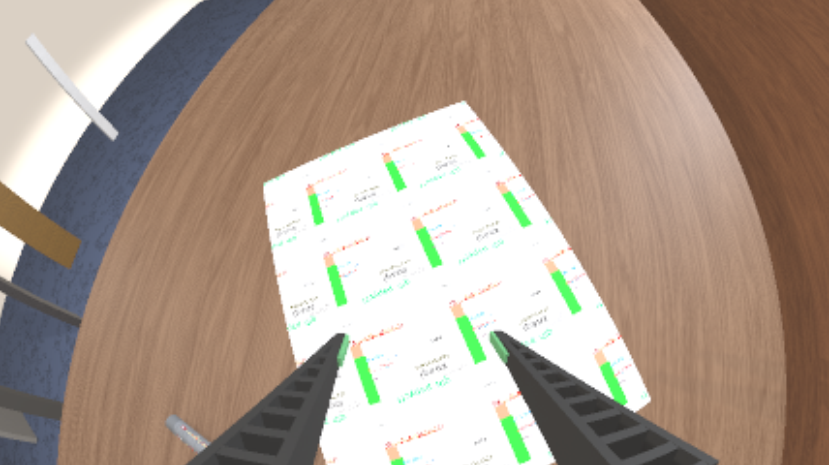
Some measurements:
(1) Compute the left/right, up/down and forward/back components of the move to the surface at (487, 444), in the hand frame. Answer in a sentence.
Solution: 2 inches right, 3 inches down and 1 inch forward to get there.
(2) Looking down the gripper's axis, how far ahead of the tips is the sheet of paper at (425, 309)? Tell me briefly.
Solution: About 3 inches along the axis.
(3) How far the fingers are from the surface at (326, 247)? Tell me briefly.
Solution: Looks like 5 inches.
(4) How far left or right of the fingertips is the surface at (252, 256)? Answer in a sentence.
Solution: It's 5 inches left.
